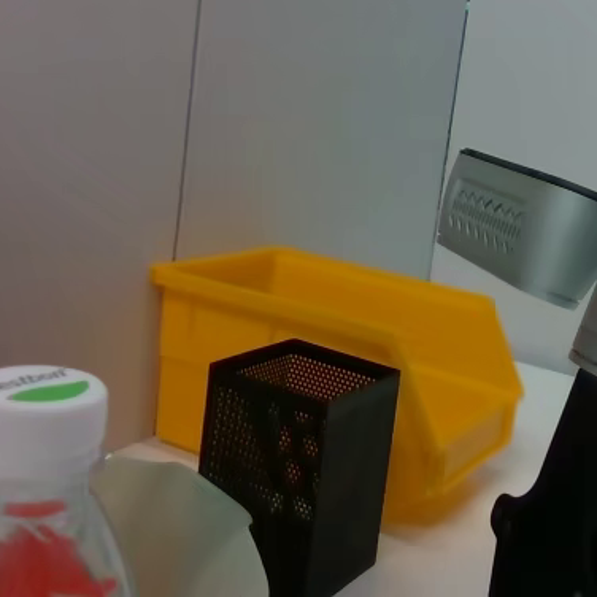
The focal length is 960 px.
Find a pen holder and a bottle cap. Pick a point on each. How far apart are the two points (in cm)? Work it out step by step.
Pen holder: pixel (300, 469), depth ≈ 45.7 cm
Bottle cap: pixel (32, 402), depth ≈ 22.2 cm
Difference across the image ≈ 8.1 cm
Depth difference = 45.7 - 22.2 = 23.5 cm
Straight-line distance = sqrt(difference across the image^2 + depth difference^2) = sqrt(8.1^2 + 23.5^2) = 24.9 cm
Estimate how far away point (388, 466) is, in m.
0.516
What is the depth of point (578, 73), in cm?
94.8
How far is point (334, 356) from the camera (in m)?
0.528
